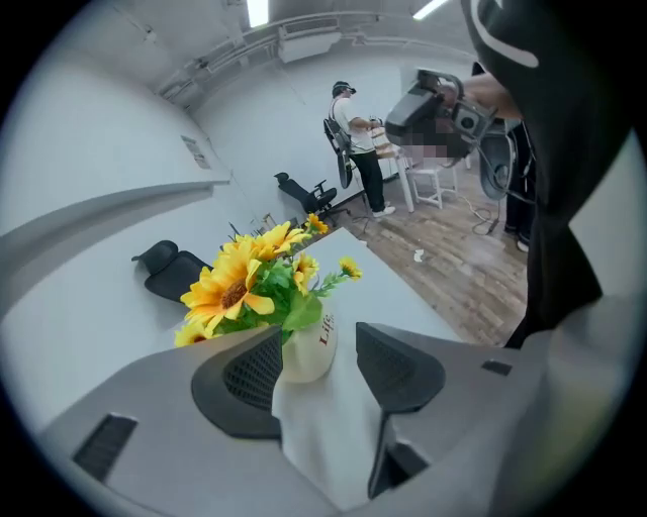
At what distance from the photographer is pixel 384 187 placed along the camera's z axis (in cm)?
267.0

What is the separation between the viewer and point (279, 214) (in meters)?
2.641

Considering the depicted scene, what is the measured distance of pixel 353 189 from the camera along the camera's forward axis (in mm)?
2703

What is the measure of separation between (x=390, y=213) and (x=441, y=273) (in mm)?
1153

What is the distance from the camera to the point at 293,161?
7.512ft

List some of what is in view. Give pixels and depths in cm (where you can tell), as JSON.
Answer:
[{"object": "person", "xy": [354, 145], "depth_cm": 142.1}, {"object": "small white pot", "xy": [307, 347]}]

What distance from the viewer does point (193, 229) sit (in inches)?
43.12

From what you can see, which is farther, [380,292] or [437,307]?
[437,307]

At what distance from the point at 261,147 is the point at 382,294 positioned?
278.6cm

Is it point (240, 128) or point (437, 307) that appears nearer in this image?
point (437, 307)

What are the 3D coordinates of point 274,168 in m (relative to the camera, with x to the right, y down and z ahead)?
(-0.782, -1.429, 2.273)

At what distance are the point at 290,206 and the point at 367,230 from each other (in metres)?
1.491

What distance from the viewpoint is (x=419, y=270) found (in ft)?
3.468

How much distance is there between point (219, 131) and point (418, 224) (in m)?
3.144

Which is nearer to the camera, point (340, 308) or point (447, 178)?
point (340, 308)

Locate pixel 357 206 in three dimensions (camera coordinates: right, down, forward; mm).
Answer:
(604, -810, 2486)

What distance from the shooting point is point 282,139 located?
209.0 cm

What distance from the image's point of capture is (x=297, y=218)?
9.022ft
